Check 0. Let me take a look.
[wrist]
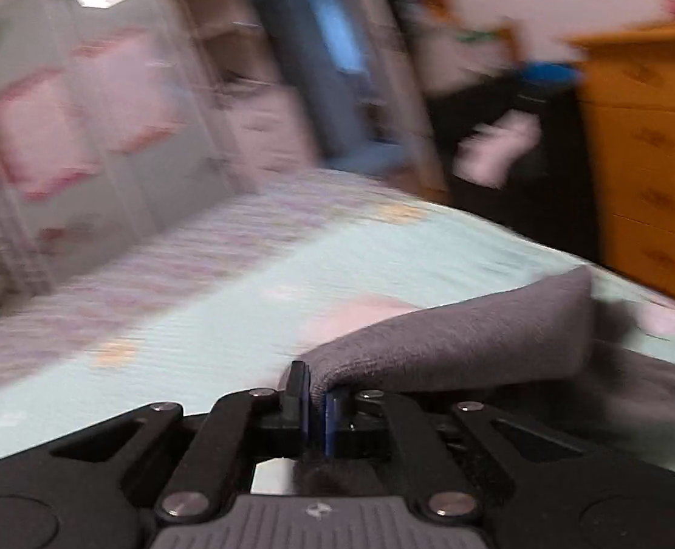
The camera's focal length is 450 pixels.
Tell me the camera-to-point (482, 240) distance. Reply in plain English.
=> It's about 60 centimetres away.
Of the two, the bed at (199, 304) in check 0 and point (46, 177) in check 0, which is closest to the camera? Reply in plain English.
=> Pretty sure it's the bed at (199, 304) in check 0.
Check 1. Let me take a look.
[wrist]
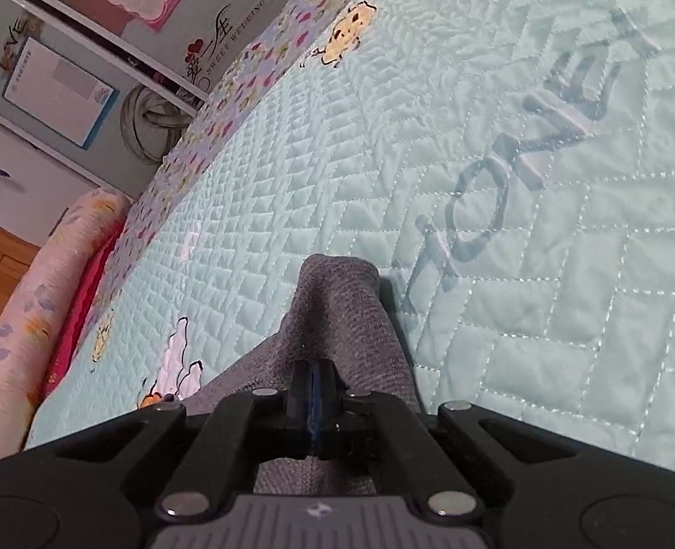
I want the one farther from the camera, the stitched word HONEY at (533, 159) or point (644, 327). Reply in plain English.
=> The farther one is the stitched word HONEY at (533, 159).
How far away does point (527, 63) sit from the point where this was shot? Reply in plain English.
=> It's about 15 centimetres away.
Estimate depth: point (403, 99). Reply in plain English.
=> I'd say 22 centimetres.
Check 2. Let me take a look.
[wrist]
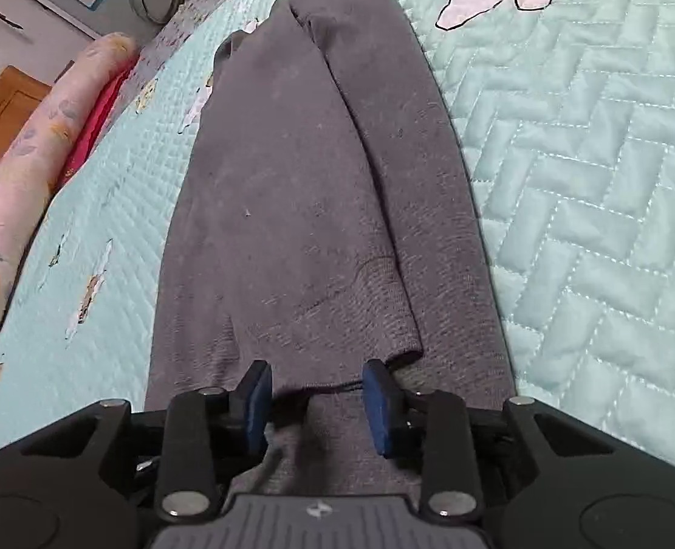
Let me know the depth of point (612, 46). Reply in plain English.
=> Its depth is about 15 centimetres.
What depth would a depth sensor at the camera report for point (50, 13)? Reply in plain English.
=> About 198 centimetres.
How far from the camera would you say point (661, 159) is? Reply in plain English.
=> The camera is 13 centimetres from point (661, 159).
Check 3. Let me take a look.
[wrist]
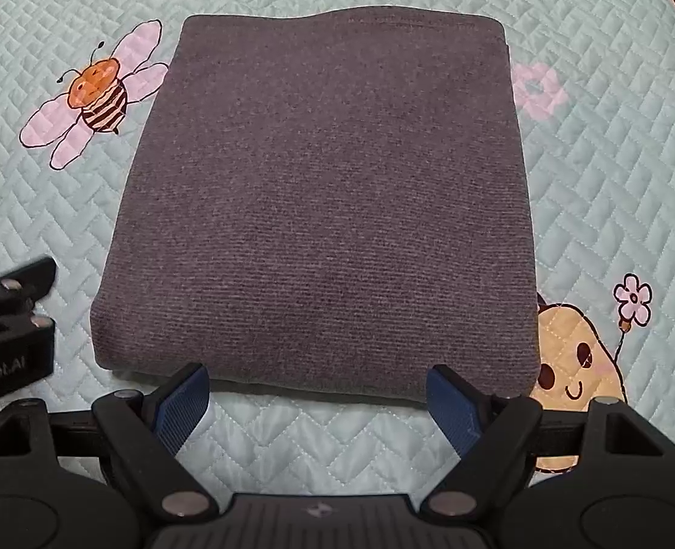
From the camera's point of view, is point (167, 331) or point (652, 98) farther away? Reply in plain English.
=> It would be point (652, 98).
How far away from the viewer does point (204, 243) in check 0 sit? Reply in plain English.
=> About 115 centimetres.
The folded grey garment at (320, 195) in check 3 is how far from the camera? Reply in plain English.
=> Its depth is about 22 centimetres.
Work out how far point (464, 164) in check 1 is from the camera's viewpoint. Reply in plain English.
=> Around 16 centimetres.
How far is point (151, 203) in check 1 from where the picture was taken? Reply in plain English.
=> Close to 101 centimetres.
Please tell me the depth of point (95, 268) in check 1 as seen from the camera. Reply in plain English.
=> It's about 129 centimetres away.
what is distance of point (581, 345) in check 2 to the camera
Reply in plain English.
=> 12 centimetres.
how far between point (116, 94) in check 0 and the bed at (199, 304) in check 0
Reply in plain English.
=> It's about 182 centimetres.
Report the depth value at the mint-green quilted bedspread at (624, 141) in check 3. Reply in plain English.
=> Estimated at 25 centimetres.
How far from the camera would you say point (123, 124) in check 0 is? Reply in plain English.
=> Its depth is about 207 centimetres.
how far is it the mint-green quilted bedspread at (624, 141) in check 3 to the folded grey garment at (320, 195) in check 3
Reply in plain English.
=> The distance is about 21 centimetres.
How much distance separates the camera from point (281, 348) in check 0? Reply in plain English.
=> Estimated at 54 centimetres.
